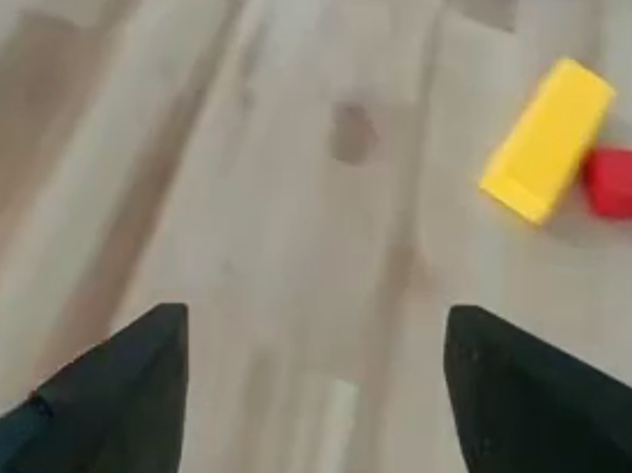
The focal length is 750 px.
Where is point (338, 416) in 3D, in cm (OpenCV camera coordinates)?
(0.8, 6.4, 26.8)

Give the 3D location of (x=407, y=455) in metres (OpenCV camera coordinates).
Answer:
(0.032, 0.077, 0.268)

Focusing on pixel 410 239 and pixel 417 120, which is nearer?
pixel 410 239

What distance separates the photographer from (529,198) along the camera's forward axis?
0.32m

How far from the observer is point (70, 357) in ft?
0.82

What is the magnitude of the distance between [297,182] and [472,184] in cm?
8.0

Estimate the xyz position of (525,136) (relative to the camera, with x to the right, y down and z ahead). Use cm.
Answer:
(9.3, -4.5, 33.8)

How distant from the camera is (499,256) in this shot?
32.0cm

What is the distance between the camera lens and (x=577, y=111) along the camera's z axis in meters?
0.35

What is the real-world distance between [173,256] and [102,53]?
0.10 metres

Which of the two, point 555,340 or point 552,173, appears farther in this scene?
point 552,173

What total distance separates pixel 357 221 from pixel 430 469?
0.328 ft

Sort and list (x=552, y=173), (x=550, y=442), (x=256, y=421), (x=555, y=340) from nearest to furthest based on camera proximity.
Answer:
(x=550, y=442), (x=256, y=421), (x=555, y=340), (x=552, y=173)

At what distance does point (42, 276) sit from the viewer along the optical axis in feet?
0.86

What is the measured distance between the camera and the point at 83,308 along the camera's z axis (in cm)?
26.0

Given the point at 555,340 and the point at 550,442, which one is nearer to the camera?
the point at 550,442

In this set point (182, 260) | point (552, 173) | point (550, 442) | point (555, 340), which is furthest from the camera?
point (552, 173)

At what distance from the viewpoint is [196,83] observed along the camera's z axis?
0.32 meters

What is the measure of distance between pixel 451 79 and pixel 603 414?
0.30 m

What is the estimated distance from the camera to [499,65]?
376 millimetres

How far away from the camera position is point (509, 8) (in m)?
0.40

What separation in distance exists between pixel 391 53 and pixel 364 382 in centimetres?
16.5

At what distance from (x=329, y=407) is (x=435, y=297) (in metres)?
0.07
